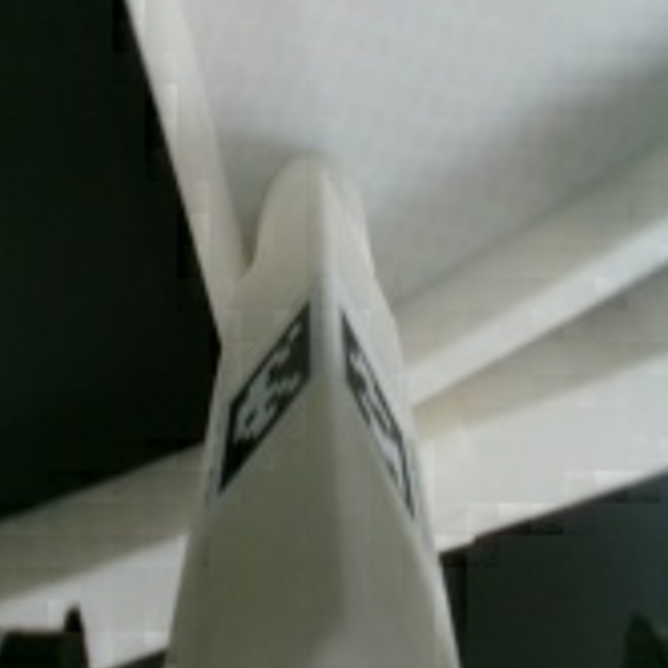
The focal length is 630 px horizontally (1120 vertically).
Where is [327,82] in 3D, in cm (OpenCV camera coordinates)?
(-0.2, -4.1, 18.2)

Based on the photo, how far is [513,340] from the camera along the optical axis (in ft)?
0.576

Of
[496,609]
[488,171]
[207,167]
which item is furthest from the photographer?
[496,609]

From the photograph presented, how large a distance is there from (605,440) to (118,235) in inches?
5.68

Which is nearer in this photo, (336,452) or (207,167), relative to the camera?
(336,452)

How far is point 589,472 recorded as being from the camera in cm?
18.2

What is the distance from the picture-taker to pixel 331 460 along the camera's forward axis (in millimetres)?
82

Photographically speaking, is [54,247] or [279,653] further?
[54,247]

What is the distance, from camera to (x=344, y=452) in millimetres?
84

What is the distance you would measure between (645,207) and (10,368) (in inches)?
7.58

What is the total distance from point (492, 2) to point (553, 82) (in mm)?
23

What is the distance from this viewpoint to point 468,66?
0.183 m

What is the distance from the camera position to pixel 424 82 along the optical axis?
0.183 m

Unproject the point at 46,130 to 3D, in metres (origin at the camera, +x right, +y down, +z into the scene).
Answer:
(-0.083, -0.033, 0.181)

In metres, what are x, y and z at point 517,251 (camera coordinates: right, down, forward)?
(0.054, -0.014, 0.191)

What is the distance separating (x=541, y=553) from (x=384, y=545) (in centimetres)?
15.5

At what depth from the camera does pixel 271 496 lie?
87 millimetres

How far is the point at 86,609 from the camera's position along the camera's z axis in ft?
0.603

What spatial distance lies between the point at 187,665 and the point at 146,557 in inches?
4.35

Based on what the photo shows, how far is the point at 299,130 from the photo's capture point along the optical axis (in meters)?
0.185

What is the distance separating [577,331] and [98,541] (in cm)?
14.5

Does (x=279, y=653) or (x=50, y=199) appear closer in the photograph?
(x=279, y=653)

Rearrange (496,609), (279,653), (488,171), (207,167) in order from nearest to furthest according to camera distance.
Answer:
(279,653), (207,167), (488,171), (496,609)
